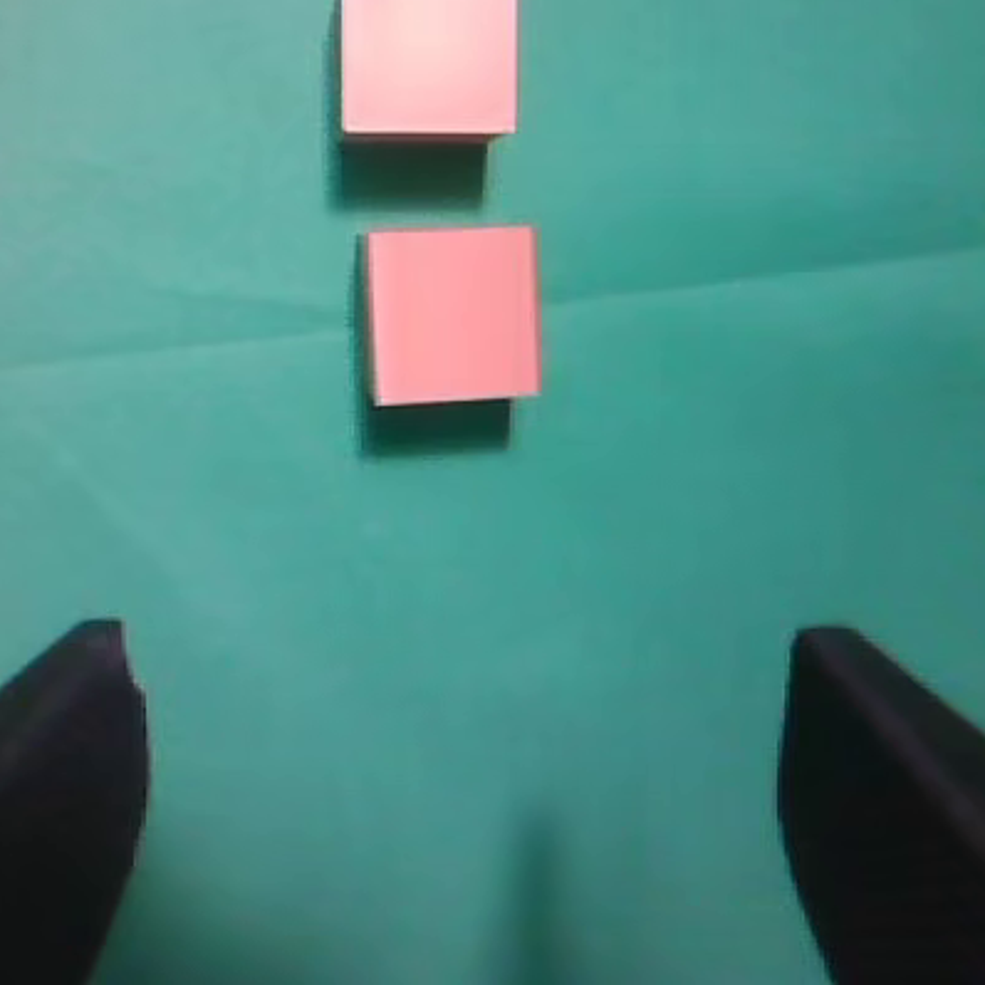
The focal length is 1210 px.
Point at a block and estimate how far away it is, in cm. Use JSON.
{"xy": [426, 18], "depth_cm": 20.5}
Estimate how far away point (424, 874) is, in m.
0.249
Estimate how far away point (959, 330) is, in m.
0.254
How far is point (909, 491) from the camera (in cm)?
25.6
